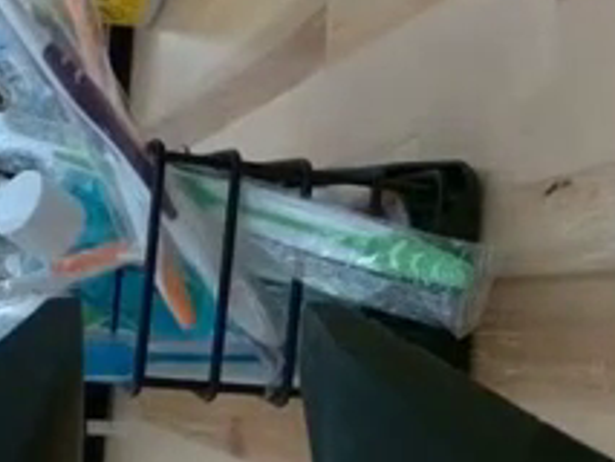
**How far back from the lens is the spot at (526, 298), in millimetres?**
Looks like 281 millimetres.

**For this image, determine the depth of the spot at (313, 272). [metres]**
Approximately 0.272 metres.

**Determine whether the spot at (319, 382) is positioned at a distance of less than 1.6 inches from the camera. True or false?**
false

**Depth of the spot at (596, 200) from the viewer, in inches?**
Roughly 10.2 inches.

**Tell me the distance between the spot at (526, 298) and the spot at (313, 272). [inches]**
Around 2.3 inches, point to point.

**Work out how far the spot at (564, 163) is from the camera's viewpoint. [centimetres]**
About 27.2 centimetres.

